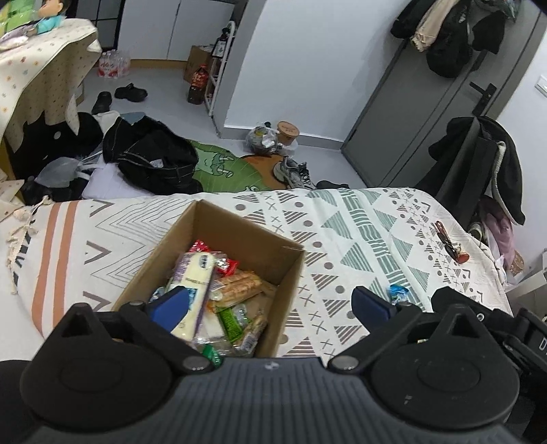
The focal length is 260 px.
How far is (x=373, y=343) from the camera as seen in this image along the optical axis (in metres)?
0.068

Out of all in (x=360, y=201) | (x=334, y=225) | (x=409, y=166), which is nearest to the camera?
(x=334, y=225)

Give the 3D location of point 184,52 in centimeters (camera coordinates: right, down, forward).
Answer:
(-77.3, -156.6, 177.7)

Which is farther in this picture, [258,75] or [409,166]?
[409,166]

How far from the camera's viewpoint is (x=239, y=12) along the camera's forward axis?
5.273ft

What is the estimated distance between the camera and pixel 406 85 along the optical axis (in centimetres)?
120.3

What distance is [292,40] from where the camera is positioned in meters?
1.011

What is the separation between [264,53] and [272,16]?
21.0 cm

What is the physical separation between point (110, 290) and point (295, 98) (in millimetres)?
1379

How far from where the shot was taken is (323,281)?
39.6 cm

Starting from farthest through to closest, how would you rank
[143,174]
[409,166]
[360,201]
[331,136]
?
1. [331,136]
2. [409,166]
3. [143,174]
4. [360,201]

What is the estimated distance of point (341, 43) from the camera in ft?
3.529

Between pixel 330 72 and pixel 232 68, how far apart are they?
21.73 inches

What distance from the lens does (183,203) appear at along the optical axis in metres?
0.399

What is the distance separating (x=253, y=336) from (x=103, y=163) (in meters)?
0.855

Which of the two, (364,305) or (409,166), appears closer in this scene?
(364,305)

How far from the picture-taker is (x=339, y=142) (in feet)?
5.612

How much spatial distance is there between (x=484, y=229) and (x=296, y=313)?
86.4 cm

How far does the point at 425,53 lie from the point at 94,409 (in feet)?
5.586

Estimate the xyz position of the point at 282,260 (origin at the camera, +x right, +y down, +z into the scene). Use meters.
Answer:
(0.015, 0.042, 0.329)

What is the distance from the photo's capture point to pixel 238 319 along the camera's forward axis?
0.291 meters

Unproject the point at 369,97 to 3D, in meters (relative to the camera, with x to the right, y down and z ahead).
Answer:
(0.659, -0.872, 1.450)

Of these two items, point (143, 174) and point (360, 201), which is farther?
point (143, 174)
